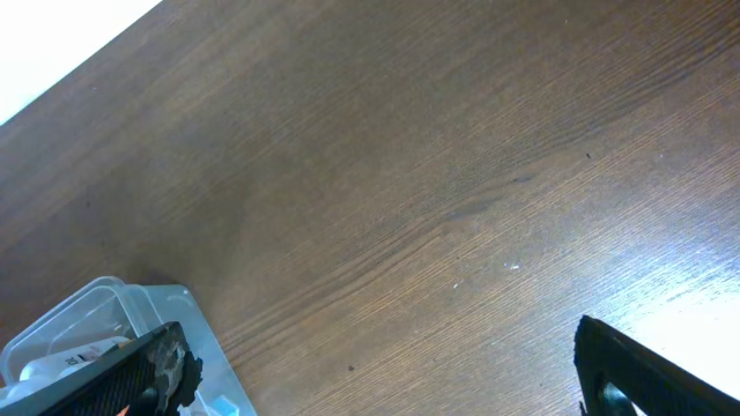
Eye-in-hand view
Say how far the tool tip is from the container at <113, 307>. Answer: about 0.33 metres
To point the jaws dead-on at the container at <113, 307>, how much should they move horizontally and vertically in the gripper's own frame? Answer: left by 0.22 metres and down by 0.15 metres
